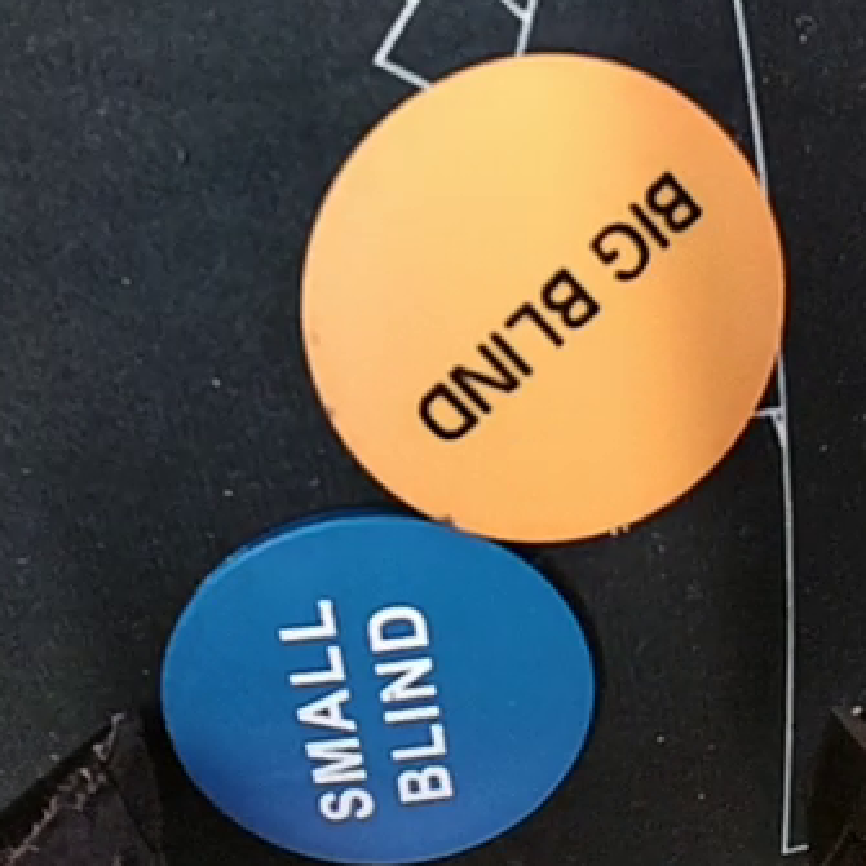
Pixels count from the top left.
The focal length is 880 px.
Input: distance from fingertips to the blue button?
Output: 1.9 centimetres
